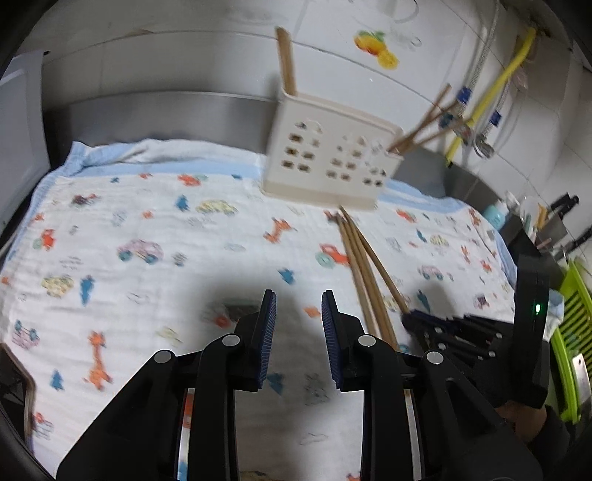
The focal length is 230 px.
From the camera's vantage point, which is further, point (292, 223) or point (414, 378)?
point (292, 223)

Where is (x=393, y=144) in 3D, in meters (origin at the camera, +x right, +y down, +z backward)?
(0.132, -0.131, -0.278)

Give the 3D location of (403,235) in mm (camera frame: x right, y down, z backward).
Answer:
(171, -7, -346)

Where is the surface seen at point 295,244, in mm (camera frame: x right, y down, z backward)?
(-4, 5, -264)

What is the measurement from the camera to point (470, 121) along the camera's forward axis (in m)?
0.392

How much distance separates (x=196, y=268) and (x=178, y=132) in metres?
0.249

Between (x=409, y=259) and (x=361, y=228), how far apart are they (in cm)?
8.7

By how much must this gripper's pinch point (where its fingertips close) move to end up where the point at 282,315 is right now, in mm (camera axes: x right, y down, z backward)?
(-14, 32, -65)

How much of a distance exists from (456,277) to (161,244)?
1.390 feet

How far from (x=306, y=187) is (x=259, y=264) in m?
0.138

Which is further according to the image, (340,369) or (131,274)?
(131,274)

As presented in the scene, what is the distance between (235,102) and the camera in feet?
0.981

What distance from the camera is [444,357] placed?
6.1 centimetres

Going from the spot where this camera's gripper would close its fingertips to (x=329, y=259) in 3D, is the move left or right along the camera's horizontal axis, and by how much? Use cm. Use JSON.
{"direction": "right", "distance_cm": 3.5}

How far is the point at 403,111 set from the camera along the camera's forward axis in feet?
1.264

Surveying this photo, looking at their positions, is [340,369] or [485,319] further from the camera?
[485,319]

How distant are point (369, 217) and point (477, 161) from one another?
0.515 metres

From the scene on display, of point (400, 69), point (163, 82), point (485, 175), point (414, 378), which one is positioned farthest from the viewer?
point (485, 175)

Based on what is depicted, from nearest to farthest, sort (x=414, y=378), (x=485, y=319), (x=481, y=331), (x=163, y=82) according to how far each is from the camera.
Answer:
(x=414, y=378) < (x=481, y=331) < (x=485, y=319) < (x=163, y=82)

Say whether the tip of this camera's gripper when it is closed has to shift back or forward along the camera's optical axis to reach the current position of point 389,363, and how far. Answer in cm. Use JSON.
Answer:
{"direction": "back", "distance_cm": 6.6}

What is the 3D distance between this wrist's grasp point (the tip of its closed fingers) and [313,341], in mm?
78

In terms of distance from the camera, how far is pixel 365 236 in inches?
12.29

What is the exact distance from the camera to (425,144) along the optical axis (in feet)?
1.491

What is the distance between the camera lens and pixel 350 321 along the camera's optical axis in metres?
0.094

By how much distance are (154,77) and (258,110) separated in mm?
195

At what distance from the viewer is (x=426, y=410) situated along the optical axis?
46mm

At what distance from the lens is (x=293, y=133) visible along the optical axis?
0.254 meters
